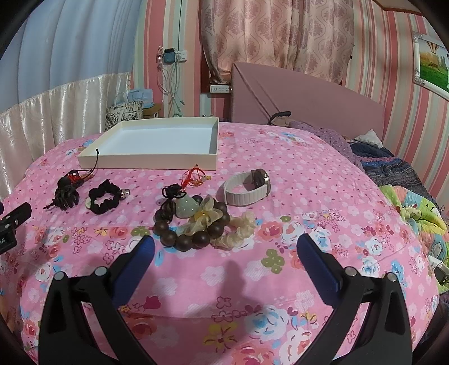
**Question:** Looking through the camera, which side of the white-strap watch at <259, 178> does the black scrunchie at <106, 186> not sit on, right or left?
**Answer:** Right.

**Question:** Someone named the side of the black scrunchie at <106, 186> that the white-strap watch at <259, 178> is on and got it right. Which side did they name, right or left?
**Answer:** Right.

